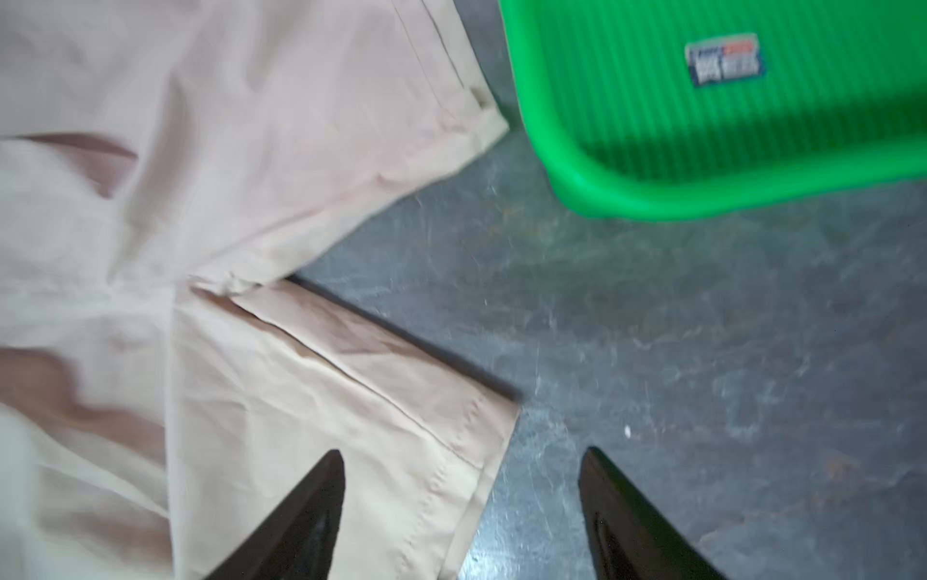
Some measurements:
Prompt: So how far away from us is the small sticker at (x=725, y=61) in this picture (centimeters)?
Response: 25.6 centimeters

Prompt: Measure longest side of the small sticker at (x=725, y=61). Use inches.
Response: 2.2 inches

